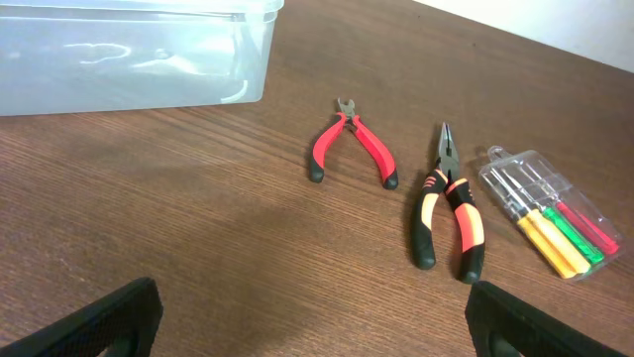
Operator: Could you estimate how far the screwdriver pack is from the fingertips of the gripper?
Robot: 26.0 cm
Operator: Exercise: find the lateral displacement from the fingertips to the pliers at pixel (349, 119).
Robot: right: 3.2 cm
Operator: What's the remaining forward stroke to the pliers at pixel (349, 119)?
Robot: 23.3 cm
